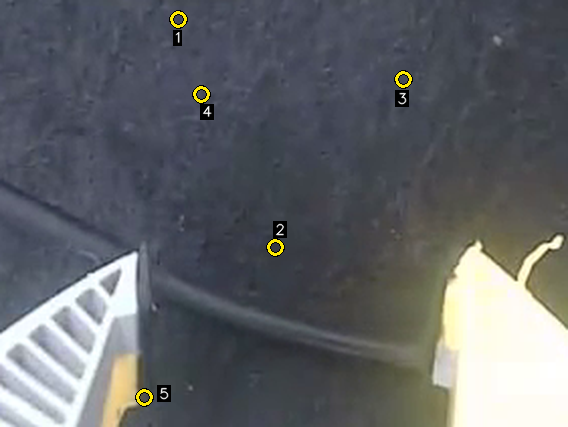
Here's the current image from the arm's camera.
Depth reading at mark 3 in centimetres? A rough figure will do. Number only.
15

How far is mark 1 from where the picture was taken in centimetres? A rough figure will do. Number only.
14

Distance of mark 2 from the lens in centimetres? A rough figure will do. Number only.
15

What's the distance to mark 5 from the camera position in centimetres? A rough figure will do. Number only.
15

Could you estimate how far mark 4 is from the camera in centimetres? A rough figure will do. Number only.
15

